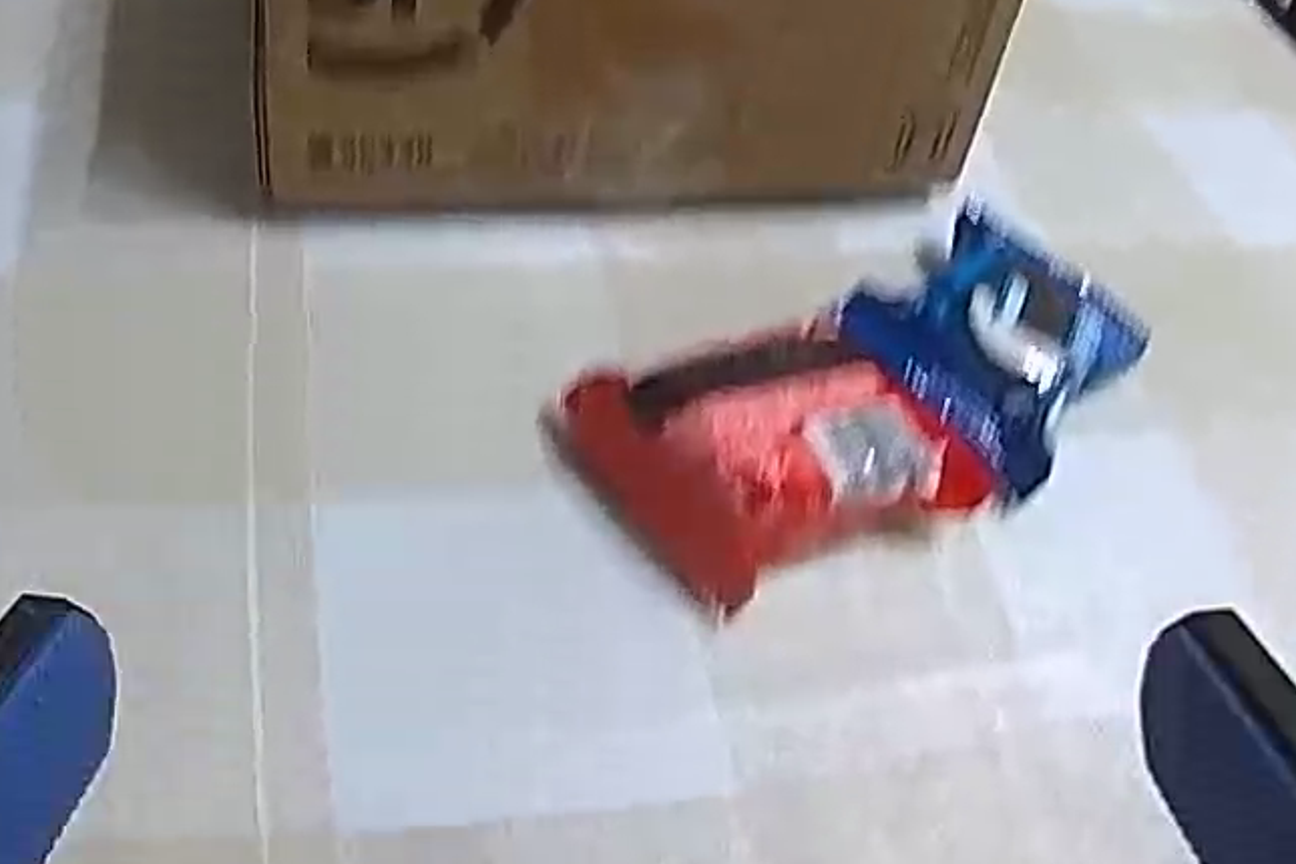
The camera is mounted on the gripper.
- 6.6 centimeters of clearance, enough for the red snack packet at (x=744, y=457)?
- Yes
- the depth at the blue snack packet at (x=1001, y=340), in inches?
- About 11.9 inches.
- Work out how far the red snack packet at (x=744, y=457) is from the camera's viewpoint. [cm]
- It's about 27.1 centimeters away.
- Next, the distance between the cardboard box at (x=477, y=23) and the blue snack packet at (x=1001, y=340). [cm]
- Approximately 15.4 centimeters.
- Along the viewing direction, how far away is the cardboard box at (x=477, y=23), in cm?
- Roughly 30.8 centimeters.
